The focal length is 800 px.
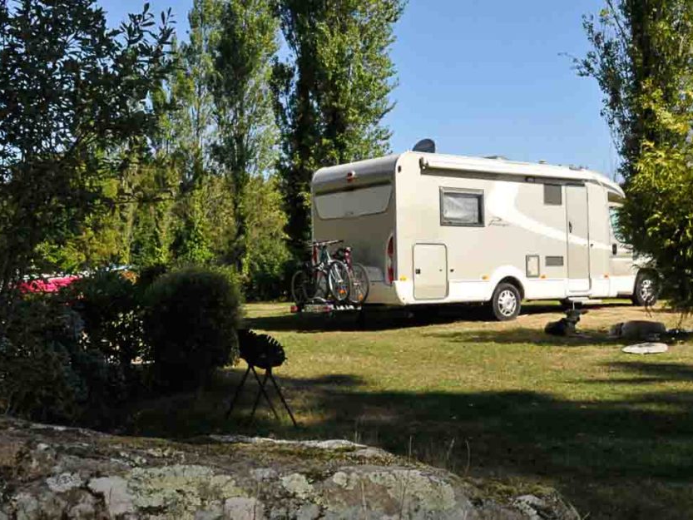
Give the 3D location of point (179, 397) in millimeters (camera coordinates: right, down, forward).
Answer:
(-1450, 1192, 7039)

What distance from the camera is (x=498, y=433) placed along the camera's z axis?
589 cm

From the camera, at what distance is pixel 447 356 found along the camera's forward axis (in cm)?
1035

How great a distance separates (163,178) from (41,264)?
0.66 metres

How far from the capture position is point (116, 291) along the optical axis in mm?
6972

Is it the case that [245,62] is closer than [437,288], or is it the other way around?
[437,288]

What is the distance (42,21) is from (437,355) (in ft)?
25.7

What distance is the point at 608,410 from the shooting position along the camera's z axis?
6612 mm

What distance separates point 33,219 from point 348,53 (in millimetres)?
22339

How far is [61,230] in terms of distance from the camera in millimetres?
3364

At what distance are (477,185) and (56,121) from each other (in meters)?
11.6

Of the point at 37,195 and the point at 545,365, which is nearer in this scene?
the point at 37,195

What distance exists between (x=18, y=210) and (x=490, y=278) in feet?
39.1

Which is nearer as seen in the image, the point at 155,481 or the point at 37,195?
the point at 155,481

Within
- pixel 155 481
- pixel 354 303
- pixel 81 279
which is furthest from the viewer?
pixel 354 303

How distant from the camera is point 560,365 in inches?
366

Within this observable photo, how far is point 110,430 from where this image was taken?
225 inches

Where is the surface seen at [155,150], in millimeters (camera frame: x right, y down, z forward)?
(-897, -515, 3809)

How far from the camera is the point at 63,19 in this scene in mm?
3336

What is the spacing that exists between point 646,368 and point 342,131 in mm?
17455

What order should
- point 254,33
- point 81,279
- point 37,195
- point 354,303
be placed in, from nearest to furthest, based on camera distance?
point 37,195 < point 81,279 < point 354,303 < point 254,33

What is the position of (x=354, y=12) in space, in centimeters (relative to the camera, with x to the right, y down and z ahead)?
(26, -765, 2482)

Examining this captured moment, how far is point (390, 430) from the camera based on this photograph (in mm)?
6062
